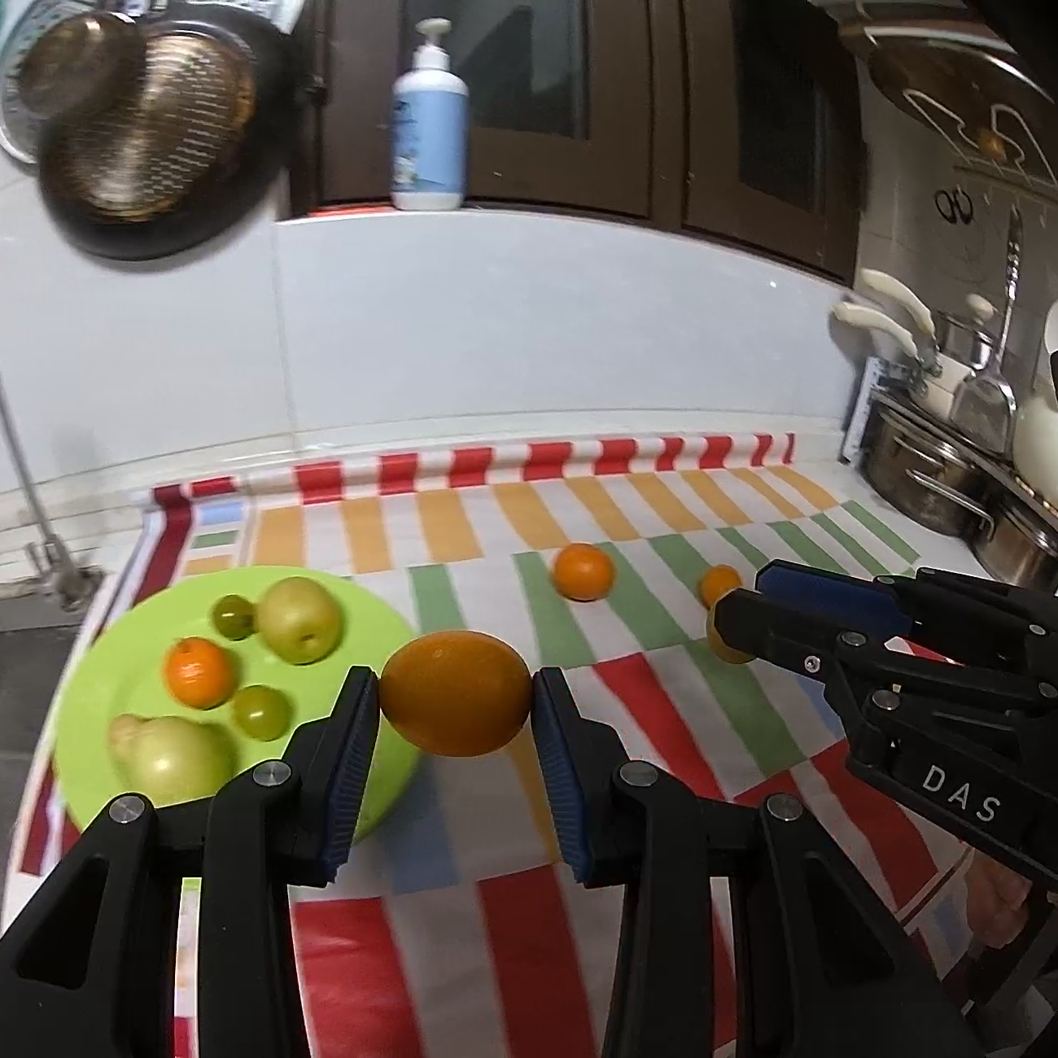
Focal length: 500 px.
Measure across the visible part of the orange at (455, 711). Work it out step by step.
Actual span ≈ 3.1 cm
Opposite edges: (455, 631), (455, 756)
Span in the image = 756 - 631 = 125 px
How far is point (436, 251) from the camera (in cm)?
35.2
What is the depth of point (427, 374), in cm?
41.4
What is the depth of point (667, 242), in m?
0.374
